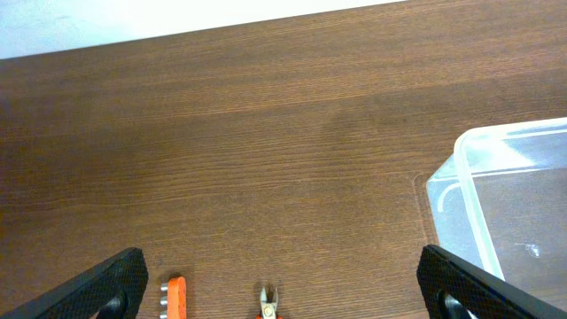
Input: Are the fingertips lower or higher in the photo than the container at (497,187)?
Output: Lower.
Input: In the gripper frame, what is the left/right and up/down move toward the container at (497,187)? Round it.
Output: Right 22 cm / down 8 cm.
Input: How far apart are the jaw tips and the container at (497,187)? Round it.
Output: Approximately 30 cm.
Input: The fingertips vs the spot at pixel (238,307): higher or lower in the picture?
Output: Higher.
